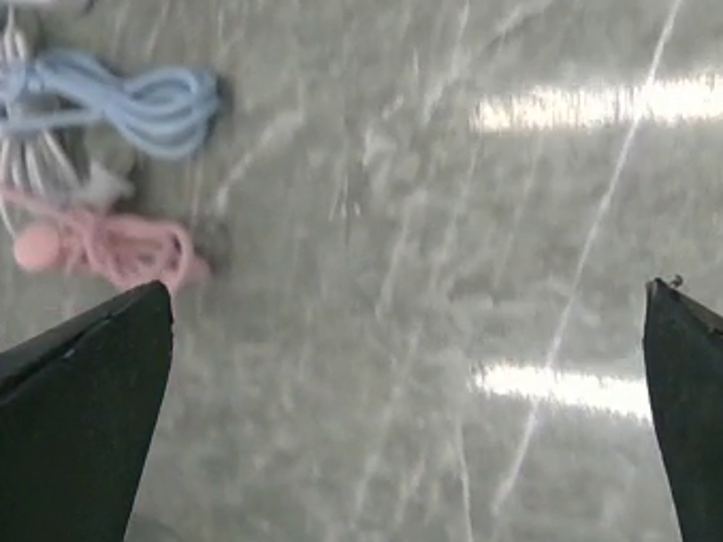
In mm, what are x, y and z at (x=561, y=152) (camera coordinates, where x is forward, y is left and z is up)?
(376, -92, 54)

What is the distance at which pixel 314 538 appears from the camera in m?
0.519

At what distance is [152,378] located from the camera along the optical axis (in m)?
0.147

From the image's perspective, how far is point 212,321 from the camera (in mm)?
571

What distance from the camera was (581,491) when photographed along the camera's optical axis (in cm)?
38.7

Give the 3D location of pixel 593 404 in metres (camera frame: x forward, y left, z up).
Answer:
(0.378, -0.106, -0.060)

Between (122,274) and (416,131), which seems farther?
(122,274)

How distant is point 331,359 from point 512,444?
5.00 inches

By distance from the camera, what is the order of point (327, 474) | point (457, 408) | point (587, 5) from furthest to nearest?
point (327, 474) > point (457, 408) > point (587, 5)

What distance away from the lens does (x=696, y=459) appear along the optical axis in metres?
0.115

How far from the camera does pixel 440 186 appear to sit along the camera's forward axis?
16.80 inches

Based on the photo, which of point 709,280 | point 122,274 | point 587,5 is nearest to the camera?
point 709,280

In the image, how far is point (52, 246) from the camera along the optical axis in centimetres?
62.3

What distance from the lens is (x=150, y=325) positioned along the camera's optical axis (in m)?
0.144

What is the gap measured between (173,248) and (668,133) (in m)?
0.332

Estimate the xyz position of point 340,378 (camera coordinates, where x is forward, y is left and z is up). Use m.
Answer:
(0.491, 0.011, -0.061)

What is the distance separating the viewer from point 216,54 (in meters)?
0.543

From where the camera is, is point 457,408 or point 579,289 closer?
point 579,289

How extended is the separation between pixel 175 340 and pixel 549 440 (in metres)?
0.299

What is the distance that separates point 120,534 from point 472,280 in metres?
0.302

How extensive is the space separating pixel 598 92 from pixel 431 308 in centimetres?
14.3

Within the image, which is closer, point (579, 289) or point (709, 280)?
point (709, 280)

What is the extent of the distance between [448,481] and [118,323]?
0.338 metres
